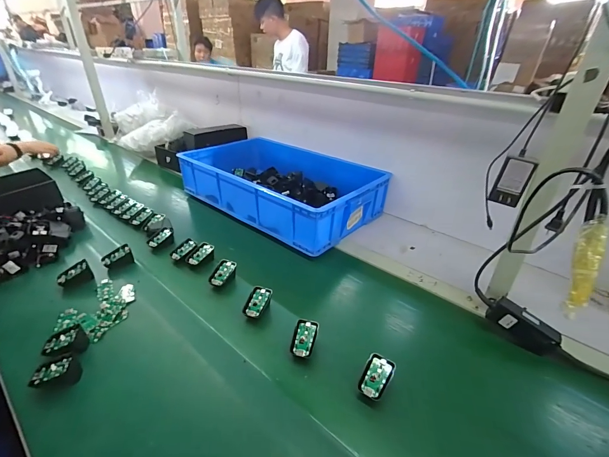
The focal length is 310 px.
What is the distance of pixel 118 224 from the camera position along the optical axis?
0.97 m

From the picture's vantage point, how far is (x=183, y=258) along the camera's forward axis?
80.5 cm

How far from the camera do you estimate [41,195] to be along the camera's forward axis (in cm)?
97.8

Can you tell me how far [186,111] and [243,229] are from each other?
93.4 centimetres

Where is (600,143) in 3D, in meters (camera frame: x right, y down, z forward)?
(0.447, -0.129, 0.473)

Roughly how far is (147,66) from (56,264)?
1439 mm

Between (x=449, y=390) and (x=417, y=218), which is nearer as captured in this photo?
(x=449, y=390)

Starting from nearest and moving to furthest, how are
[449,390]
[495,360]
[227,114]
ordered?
[495,360]
[449,390]
[227,114]

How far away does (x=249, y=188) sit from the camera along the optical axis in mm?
906

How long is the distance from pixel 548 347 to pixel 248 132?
1.26m

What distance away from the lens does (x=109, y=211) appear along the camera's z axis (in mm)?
1032

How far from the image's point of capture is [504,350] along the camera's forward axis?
623 mm

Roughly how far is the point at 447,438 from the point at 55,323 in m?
0.98

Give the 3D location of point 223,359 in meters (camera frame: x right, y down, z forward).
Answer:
(-0.146, 0.235, 0.560)

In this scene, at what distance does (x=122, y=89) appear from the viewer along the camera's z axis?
1.98 m

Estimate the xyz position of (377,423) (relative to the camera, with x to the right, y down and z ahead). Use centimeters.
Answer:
(23.5, 62.5, 100.7)

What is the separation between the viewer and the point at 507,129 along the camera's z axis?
25.46 inches

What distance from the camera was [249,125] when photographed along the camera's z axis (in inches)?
54.63

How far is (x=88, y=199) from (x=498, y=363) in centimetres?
131.0

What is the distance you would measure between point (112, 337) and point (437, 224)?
0.82 metres

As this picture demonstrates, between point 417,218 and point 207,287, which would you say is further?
point 417,218

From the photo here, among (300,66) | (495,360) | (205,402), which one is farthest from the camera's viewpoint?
(300,66)

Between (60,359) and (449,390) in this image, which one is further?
(449,390)
